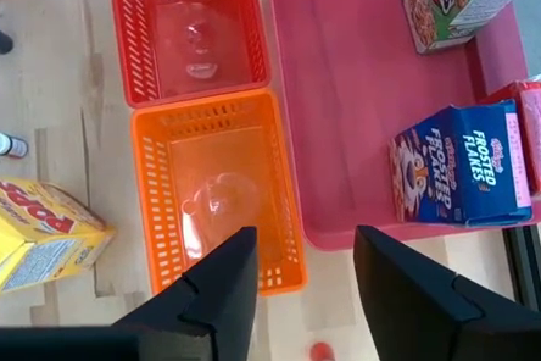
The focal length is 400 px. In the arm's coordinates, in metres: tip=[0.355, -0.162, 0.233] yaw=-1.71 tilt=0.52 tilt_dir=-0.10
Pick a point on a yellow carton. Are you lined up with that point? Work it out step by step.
Yellow carton: at (5, 231)
Spot straight below the gripper: (298, 246)
Gap right in the picture ~ -0.170 m
Gap up in the picture ~ 0.008 m
Picture right, in the arm's axes = (cos(yaw), sin(yaw)) = (cos(-1.71), sin(-1.71)) = (-0.139, -0.990)
Picture up, in the arm's axes = (-sin(yaw), cos(yaw)) = (0.990, -0.139)
Move = gap right * picture right + gap up * picture up = -0.170 * (-0.139, -0.990) + 0.008 * (0.990, -0.139) = (0.032, 0.167) m
New position = tip + move = (0.355, -0.162) + (0.032, 0.167) = (0.387, 0.005) m
Length of the move = sqrt(0.032**2 + 0.167**2) = 0.170 m
Lined up (within 0.02 m)? 0.170 >= 0.02, so no
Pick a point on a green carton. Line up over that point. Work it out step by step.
Green carton: at (462, 0)
Spot straight below the gripper: (298, 246)
Gap right in the picture ~ 0.115 m
Gap up in the picture ~ 0.170 m
Picture right, in the arm's axes = (cos(yaw), sin(yaw)) = (cos(-1.71), sin(-1.71)) = (-0.139, -0.990)
Picture up, in the arm's axes = (-sin(yaw), cos(yaw)) = (0.990, -0.139)
Move = gap right * picture right + gap up * picture up = 0.115 * (-0.139, -0.990) + 0.170 * (0.990, -0.139) = (0.152, -0.137) m
New position = tip + move = (0.355, -0.162) + (0.152, -0.137) = (0.507, -0.299) m
Length of the move = sqrt(0.152**2 + (-0.137)**2) = 0.205 m
Lined up before the move (within 0.02 m)? 0.205 >= 0.02, so no
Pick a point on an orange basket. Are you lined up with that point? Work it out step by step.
Orange basket: at (212, 188)
Spot straight below the gripper: (298, 246)
Gap right in the picture ~ -0.075 m
Gap up in the picture ~ 0.049 m
Picture right, in the arm's axes = (cos(yaw), sin(yaw)) = (cos(-1.71), sin(-1.71)) = (-0.139, -0.990)
Picture up, in the arm's axes = (-sin(yaw), cos(yaw)) = (0.990, -0.139)
Move = gap right * picture right + gap up * picture up = -0.075 * (-0.139, -0.990) + 0.049 * (0.990, -0.139) = (0.059, 0.067) m
New position = tip + move = (0.355, -0.162) + (0.059, 0.067) = (0.414, -0.095) m
Length of the move = sqrt(0.059**2 + 0.067**2) = 0.089 m
Lined up (within 0.02 m)? 0.089 >= 0.02, so no
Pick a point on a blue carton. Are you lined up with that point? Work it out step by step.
Blue carton: at (462, 164)
Spot straight below the gripper: (298, 246)
Gap right in the picture ~ 0.091 m
Gap up in the picture ~ 0.046 m
Picture right, in the arm's axes = (cos(yaw), sin(yaw)) = (cos(-1.71), sin(-1.71)) = (-0.139, -0.990)
Picture up, in the arm's axes = (-sin(yaw), cos(yaw)) = (0.990, -0.139)
Move = gap right * picture right + gap up * picture up = 0.091 * (-0.139, -0.990) + 0.046 * (0.990, -0.139) = (0.033, -0.096) m
New position = tip + move = (0.355, -0.162) + (0.033, -0.096) = (0.388, -0.258) m
Length of the move = sqrt(0.033**2 + (-0.096)**2) = 0.102 m
Lined up (within 0.02 m)? 0.102 >= 0.02, so no
